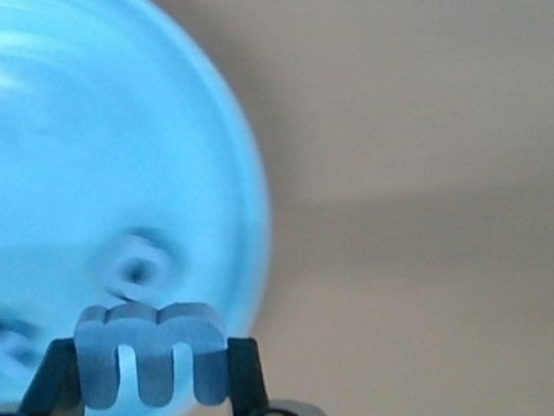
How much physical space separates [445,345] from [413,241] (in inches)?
1.92

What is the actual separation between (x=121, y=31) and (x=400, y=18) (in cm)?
10.1

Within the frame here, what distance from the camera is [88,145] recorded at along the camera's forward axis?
0.228 meters

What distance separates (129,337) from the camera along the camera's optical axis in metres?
0.146

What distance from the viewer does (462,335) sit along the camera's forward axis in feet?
0.902

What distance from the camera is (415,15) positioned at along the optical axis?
230 mm

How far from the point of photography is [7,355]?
9.82 inches

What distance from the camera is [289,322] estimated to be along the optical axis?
266 millimetres

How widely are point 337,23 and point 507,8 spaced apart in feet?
0.202

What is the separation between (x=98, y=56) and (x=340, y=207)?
0.358ft

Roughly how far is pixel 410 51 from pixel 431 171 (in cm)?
4.7

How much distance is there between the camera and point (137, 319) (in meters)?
0.146

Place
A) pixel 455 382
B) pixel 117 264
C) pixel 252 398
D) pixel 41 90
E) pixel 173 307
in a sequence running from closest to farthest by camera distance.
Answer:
pixel 252 398
pixel 173 307
pixel 41 90
pixel 117 264
pixel 455 382

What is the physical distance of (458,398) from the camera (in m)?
0.285

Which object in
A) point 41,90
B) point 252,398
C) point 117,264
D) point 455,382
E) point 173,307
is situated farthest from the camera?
point 455,382

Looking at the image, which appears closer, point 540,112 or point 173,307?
point 173,307

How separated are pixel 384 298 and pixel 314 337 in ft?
0.107

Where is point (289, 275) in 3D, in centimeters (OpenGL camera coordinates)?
(0.4, -2.7, -25.9)

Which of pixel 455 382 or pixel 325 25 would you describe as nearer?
pixel 325 25

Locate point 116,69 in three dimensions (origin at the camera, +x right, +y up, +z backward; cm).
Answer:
(-5.7, 4.9, -21.6)

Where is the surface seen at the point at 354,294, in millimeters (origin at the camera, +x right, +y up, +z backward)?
(30, -34, -265)

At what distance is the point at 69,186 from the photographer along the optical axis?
0.232 metres

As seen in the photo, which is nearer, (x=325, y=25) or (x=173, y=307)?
(x=173, y=307)
